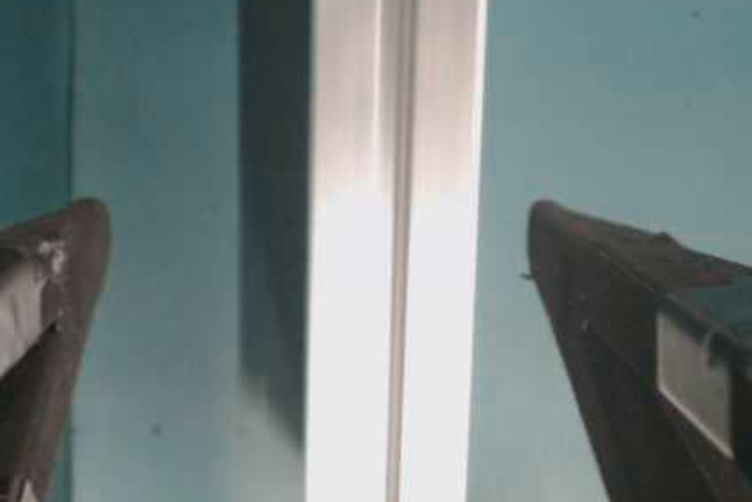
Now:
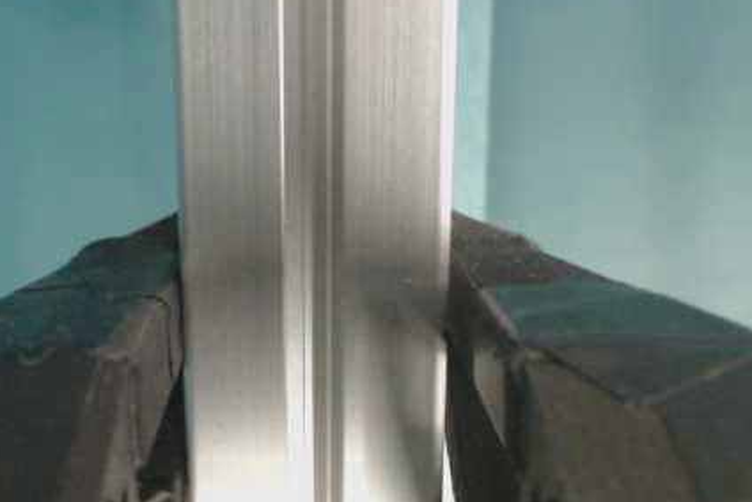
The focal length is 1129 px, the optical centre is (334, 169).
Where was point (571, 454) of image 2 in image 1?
on the gripper
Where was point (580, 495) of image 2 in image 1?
on the gripper
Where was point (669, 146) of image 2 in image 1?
out of view
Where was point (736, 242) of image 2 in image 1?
out of view
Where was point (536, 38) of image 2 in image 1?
out of view
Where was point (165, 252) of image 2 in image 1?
on the gripper
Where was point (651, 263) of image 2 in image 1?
out of view
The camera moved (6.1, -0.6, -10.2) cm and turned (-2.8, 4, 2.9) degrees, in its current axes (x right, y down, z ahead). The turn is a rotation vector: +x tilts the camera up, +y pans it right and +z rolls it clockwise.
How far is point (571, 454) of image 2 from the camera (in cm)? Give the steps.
In image 1: it moves with the camera, so can't triangulate
Depth ~ 7.2 cm
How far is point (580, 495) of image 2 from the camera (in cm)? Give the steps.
In image 1: it moves with the camera, so can't triangulate
Depth ~ 6.8 cm
